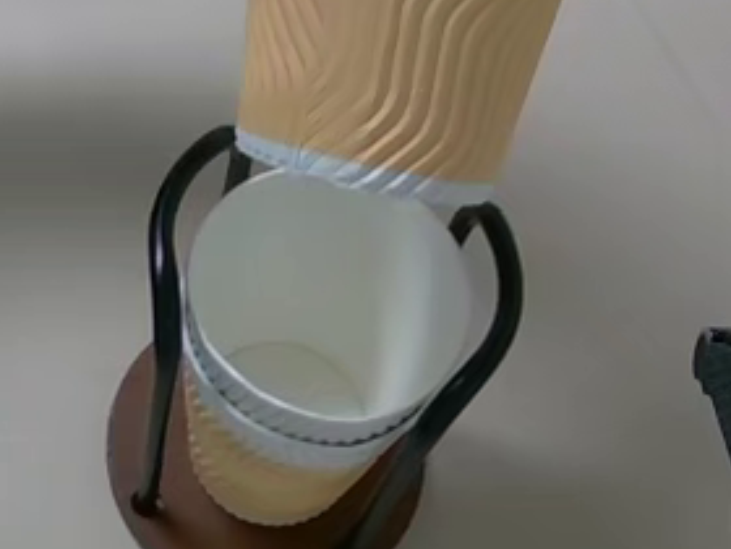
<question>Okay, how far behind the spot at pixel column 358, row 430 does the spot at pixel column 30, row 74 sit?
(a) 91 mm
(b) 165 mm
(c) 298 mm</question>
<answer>b</answer>
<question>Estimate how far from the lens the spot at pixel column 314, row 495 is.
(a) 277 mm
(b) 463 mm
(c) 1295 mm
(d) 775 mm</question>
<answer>a</answer>
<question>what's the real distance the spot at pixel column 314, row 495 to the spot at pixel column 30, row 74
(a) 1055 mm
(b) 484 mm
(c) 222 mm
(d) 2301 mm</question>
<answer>c</answer>
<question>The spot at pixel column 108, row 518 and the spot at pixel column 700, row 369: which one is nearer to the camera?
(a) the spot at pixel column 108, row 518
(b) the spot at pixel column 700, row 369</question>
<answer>b</answer>
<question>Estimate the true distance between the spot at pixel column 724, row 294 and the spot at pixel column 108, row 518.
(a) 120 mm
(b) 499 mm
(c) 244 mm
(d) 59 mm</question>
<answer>c</answer>
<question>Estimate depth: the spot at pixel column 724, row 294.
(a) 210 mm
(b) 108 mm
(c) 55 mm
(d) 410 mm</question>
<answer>d</answer>
